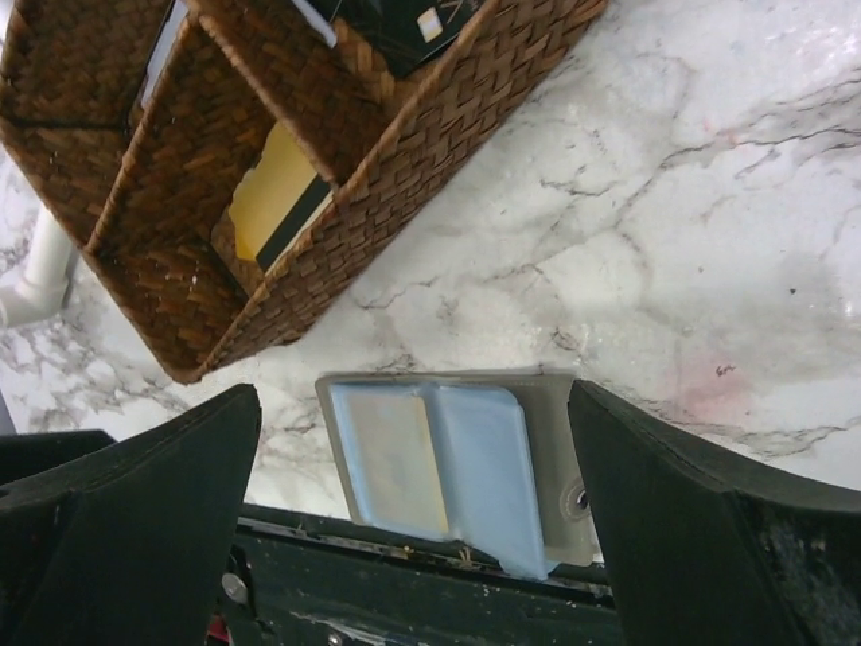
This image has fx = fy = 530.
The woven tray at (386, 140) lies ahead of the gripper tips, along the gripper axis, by eight centimetres.
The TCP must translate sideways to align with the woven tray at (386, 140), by one centimetre to the left.
